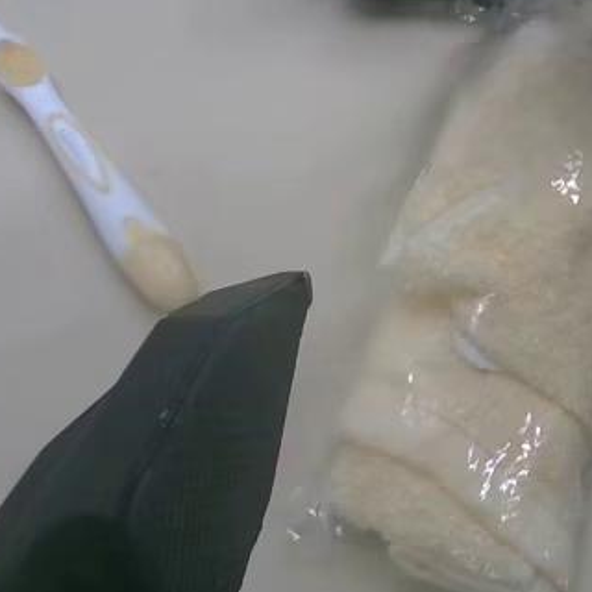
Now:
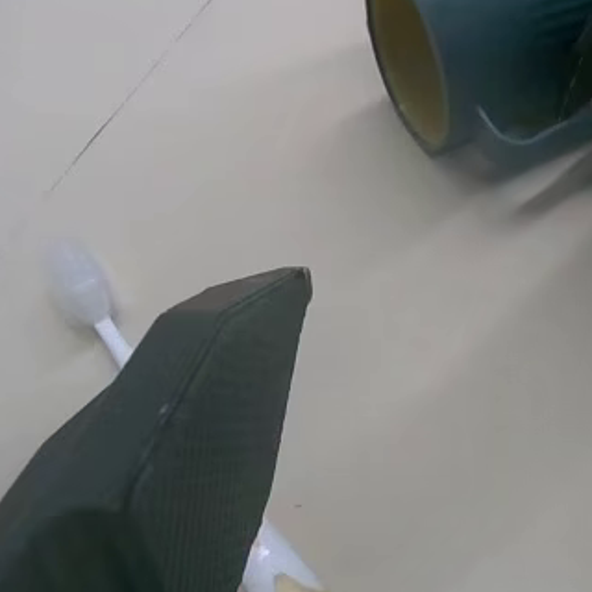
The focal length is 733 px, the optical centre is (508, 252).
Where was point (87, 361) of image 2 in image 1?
out of view
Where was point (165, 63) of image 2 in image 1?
out of view
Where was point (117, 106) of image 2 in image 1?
out of view
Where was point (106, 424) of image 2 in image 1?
on the gripper
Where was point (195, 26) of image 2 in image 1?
out of view
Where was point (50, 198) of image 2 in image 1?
out of view
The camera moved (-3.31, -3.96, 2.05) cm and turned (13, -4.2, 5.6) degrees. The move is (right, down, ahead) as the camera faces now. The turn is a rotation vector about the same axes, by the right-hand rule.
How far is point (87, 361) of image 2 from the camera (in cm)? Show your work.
Match in image 1: out of view, so can't triangulate
Estimated depth ≈ 25.2 cm
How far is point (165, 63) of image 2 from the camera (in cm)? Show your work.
Match in image 1: out of view, so can't triangulate
Estimated depth ≈ 37.7 cm
